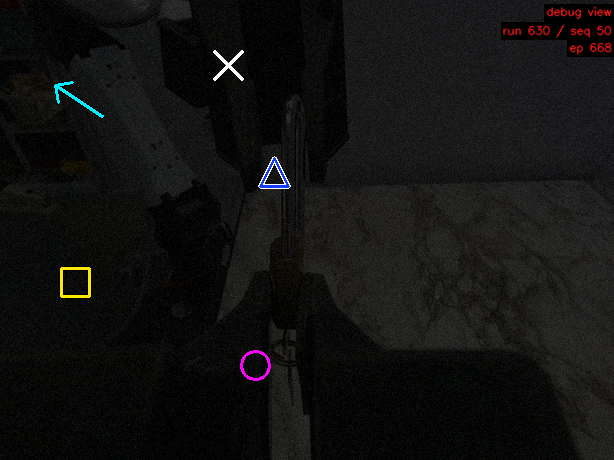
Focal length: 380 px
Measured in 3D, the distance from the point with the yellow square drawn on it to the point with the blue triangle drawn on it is 42.6 centimetres.
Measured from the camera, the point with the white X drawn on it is 15.6 centimetres away.
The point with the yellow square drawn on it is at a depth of 58.5 centimetres.
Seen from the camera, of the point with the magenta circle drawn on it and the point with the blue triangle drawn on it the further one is the point with the blue triangle drawn on it.
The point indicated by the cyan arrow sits 68.0 centimetres from the camera.
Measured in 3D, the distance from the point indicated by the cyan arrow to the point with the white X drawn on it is 70.6 centimetres.
